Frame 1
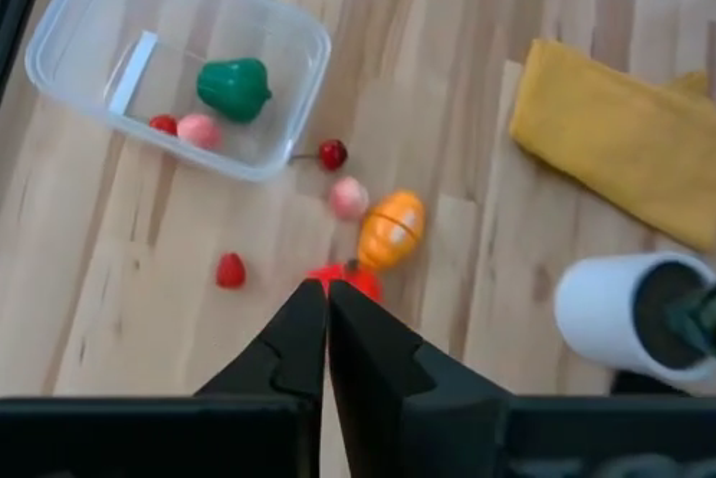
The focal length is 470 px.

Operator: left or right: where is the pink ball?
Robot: left
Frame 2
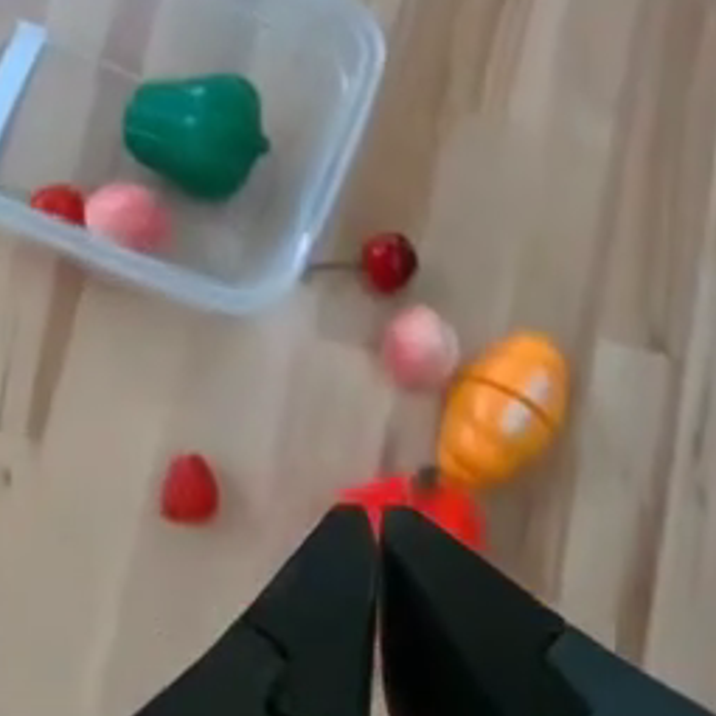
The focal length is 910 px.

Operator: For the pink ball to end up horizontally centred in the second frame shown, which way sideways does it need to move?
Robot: right
